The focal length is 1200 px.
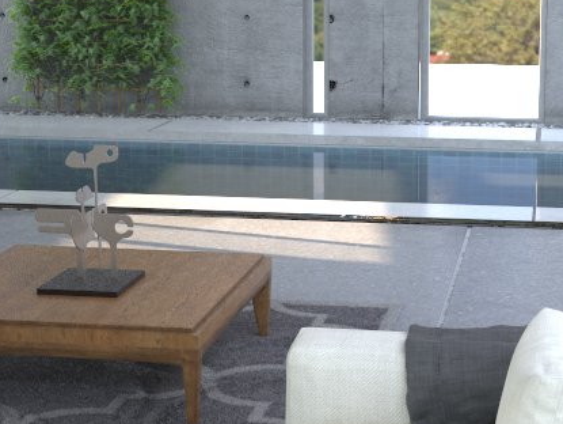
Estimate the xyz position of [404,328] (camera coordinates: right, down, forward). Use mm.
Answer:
(524, 490, 5122)

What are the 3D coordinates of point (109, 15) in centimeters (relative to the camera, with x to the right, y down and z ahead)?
(-161, -184, 1140)

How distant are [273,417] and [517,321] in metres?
1.47

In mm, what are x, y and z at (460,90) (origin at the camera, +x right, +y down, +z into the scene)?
(1665, -1129, 11085)

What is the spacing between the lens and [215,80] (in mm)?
11517

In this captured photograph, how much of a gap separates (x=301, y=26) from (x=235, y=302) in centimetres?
708

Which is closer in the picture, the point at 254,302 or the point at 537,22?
the point at 254,302

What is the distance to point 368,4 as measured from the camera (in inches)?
435

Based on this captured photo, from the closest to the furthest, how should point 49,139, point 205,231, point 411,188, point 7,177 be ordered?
point 205,231 < point 411,188 < point 7,177 < point 49,139

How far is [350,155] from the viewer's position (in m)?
9.79

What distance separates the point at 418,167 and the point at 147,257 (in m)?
4.56

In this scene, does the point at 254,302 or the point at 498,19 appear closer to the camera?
the point at 254,302

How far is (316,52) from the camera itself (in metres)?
11.3

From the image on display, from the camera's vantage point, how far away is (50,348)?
4.12m

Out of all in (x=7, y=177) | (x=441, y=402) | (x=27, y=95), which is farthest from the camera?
(x=27, y=95)

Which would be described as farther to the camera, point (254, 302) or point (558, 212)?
point (558, 212)

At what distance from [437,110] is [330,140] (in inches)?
53.0

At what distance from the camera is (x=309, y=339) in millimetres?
3374

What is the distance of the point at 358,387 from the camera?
10.8ft

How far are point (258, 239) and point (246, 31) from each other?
4985 millimetres

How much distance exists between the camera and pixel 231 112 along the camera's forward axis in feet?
37.9

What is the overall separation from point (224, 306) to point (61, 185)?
4.57 m

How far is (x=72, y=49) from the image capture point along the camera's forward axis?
452 inches
